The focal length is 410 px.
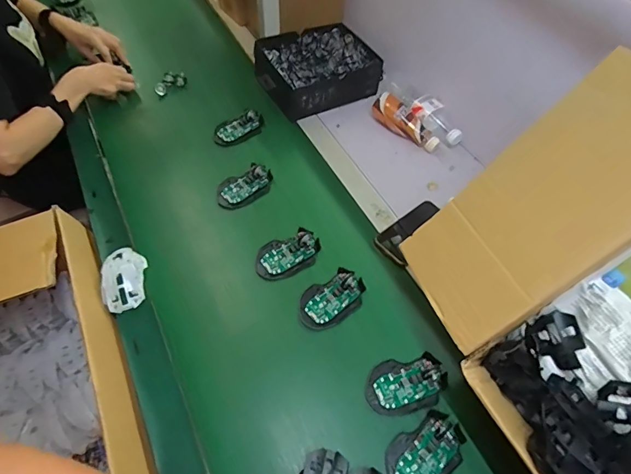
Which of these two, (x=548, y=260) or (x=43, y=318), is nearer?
(x=548, y=260)

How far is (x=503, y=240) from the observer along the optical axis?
0.488 meters

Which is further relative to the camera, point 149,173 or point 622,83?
point 149,173

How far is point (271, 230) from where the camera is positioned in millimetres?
724

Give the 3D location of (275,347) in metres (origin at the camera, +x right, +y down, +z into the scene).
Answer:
(-0.065, 0.181, 0.676)

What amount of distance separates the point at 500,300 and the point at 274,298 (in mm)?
350

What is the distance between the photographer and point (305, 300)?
0.654 meters

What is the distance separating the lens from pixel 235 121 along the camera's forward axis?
87.5 centimetres

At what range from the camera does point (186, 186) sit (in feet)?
2.571

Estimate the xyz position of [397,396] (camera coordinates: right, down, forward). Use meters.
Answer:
(0.113, 0.220, 0.571)

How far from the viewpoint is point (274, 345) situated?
0.675 metres

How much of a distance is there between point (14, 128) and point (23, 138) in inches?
0.83

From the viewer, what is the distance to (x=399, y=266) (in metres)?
0.716

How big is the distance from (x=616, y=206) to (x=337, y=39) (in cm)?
72.4

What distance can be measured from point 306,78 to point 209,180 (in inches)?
12.14

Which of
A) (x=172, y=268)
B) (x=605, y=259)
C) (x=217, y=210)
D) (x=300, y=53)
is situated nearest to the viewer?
(x=605, y=259)

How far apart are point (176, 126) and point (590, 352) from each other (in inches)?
32.64

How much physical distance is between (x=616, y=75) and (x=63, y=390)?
0.862m

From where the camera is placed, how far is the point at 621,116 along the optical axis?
0.424 m

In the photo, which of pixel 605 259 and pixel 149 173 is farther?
pixel 149 173

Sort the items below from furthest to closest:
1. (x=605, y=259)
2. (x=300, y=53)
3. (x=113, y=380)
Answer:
(x=300, y=53) → (x=113, y=380) → (x=605, y=259)

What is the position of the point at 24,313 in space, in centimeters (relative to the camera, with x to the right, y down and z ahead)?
(-50.2, 13.1, 71.4)

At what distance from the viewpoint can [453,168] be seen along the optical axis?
2.795ft
